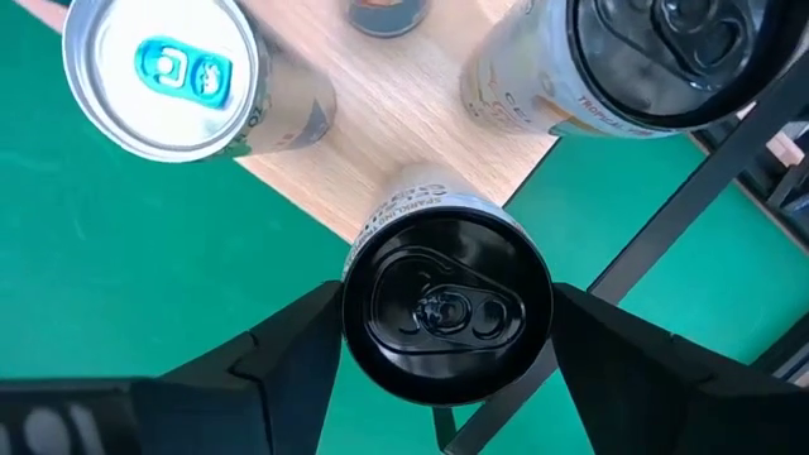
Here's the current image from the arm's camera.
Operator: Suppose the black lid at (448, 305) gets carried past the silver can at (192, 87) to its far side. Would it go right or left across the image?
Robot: left
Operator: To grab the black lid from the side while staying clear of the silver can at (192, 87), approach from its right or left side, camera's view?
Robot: right
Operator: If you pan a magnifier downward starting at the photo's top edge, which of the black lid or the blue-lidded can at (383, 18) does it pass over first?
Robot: the blue-lidded can
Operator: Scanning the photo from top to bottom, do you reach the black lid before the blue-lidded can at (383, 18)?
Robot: no
